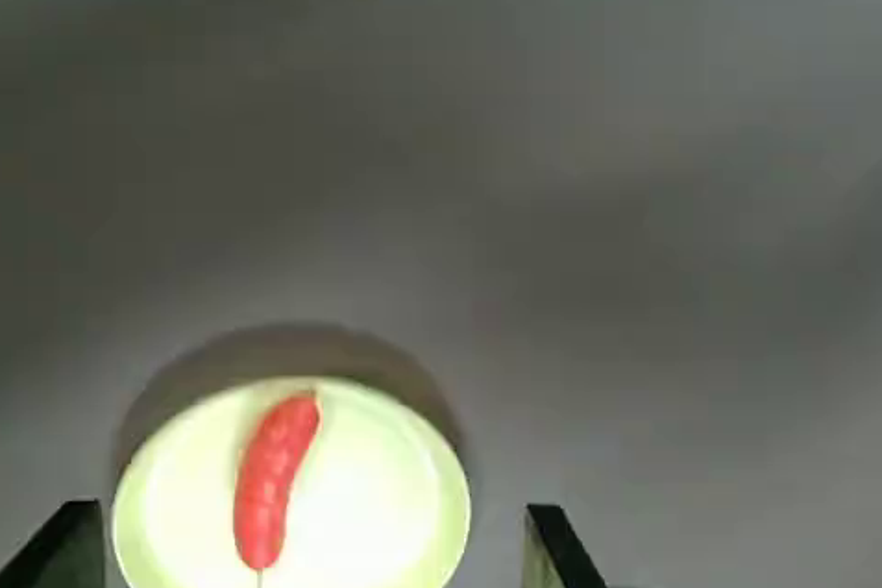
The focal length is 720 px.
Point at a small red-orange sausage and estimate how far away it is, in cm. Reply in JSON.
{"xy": [274, 481], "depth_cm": 37.1}
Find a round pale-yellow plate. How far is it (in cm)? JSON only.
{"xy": [391, 524], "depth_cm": 40.8}
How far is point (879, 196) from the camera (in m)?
0.360
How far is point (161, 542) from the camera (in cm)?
39.7
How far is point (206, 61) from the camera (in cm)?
29.7
